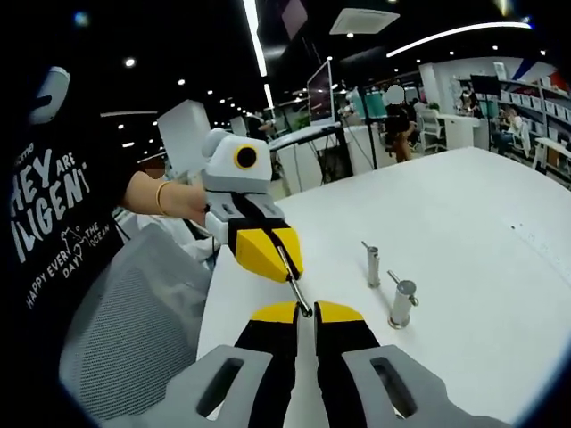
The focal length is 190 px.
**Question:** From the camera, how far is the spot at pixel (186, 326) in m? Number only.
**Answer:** 0.241

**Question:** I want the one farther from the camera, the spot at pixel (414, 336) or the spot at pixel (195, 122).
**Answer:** spot at pixel (195, 122)

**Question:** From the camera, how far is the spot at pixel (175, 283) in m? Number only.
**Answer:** 0.279

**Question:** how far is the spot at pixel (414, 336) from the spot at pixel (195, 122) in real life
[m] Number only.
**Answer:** 4.520

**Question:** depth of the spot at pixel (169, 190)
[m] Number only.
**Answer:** 0.248

